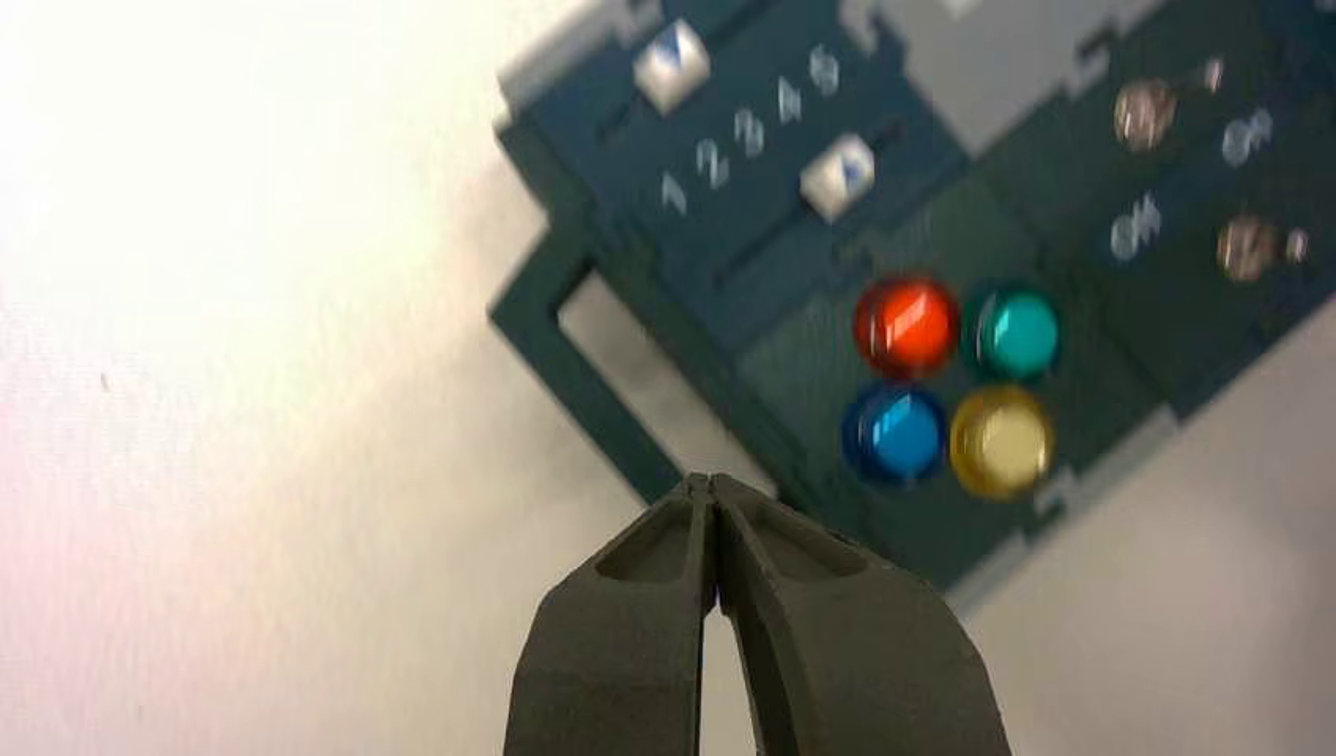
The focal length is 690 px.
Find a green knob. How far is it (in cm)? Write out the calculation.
Location: (1018, 318)
Endpoints: (1017, 292), (1017, 378)
Size in the image = 378 - 292 = 86 px
Real size ≈ 2.6 cm
Depth = focal length * real size / size in the image = 690 * 2.6 / 86 = 20.9 cm
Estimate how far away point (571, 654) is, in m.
0.073
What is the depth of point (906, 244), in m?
0.211
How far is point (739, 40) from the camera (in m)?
0.206
